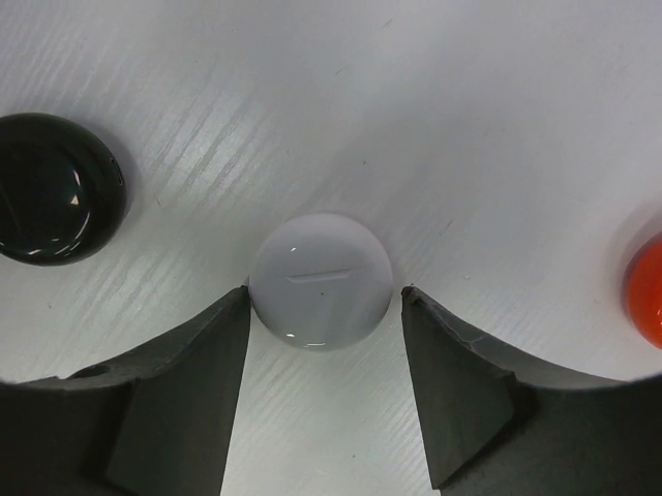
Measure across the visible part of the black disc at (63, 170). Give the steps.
Actual span ≈ 4.6 cm
Opposite edges: (63, 119), (63, 264)
Span in pixels = 264 − 119 = 145 px
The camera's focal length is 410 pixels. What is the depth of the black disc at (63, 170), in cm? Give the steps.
Distance = focal length × actual span ÷ span in pixels = 410 × 4.6 ÷ 145 = 13.0 cm
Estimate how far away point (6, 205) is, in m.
0.122
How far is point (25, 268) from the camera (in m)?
0.146
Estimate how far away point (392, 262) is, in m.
0.151
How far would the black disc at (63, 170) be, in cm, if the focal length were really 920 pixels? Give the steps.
Distance = focal length × actual span ÷ span in pixels = 920 × 4.6 ÷ 145 = 29.2 cm
